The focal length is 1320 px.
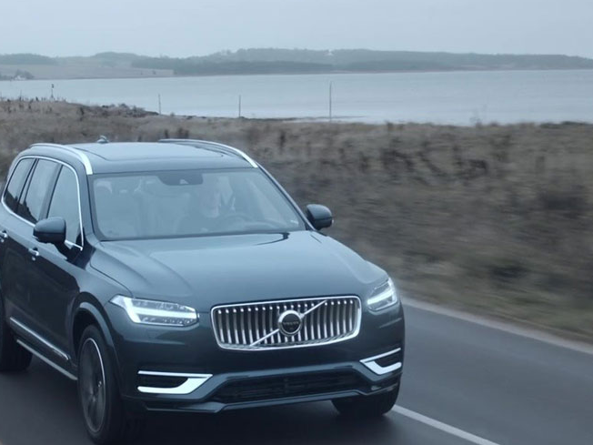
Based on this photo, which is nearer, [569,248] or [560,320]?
[560,320]

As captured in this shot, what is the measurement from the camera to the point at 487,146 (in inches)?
1338

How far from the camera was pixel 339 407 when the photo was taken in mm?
8945

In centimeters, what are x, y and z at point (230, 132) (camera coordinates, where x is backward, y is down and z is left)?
(-4627, -311, 225)

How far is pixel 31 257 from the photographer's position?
983 cm

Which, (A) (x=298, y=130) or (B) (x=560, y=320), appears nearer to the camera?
(B) (x=560, y=320)

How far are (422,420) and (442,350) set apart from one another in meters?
2.59

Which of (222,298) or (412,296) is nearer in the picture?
(222,298)

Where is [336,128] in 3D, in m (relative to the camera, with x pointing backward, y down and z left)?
(-53.01, -3.75, -1.60)

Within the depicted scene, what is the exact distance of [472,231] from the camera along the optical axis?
1884 centimetres

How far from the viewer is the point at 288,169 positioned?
27934 mm

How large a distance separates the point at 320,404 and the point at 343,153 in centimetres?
2236

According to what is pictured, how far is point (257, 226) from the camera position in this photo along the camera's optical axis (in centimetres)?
941

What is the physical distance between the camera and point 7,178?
11.4 m

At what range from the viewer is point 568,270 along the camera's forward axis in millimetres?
15442

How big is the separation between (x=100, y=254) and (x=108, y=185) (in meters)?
0.85

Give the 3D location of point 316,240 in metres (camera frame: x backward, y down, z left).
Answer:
(-9.13, 0.13, -0.14)

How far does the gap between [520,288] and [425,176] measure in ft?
37.1

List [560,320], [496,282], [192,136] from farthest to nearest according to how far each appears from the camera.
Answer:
[192,136] > [496,282] > [560,320]

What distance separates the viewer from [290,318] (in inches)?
315

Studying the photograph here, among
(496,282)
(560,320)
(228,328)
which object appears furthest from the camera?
(496,282)

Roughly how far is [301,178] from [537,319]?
519 inches

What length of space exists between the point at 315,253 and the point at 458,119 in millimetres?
63706
